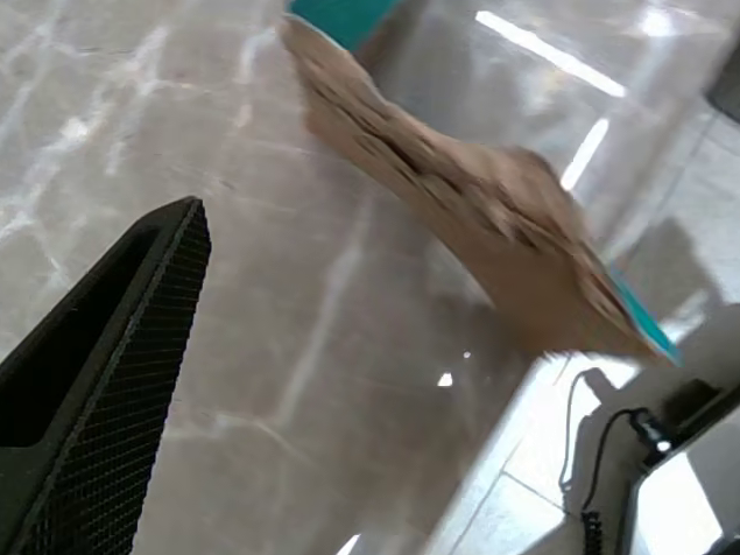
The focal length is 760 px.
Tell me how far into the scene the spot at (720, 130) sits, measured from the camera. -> 35.8 inches
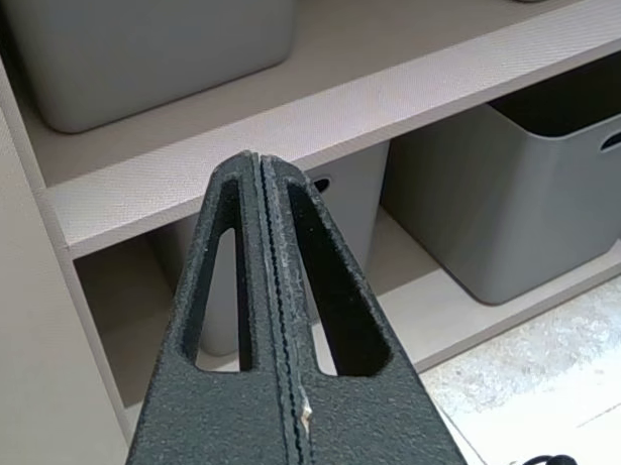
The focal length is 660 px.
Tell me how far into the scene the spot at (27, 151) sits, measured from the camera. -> 14.9 inches
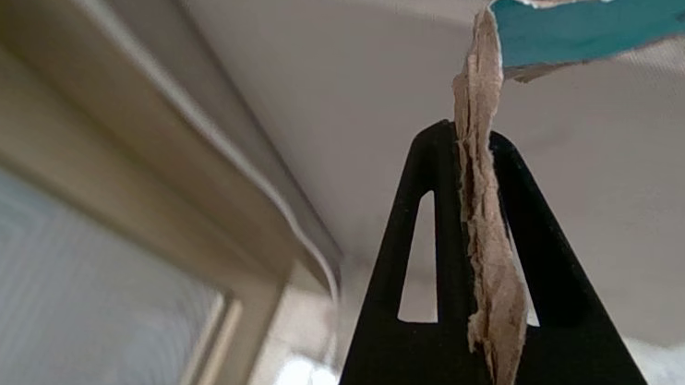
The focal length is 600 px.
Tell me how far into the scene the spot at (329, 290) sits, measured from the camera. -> 31.8 inches
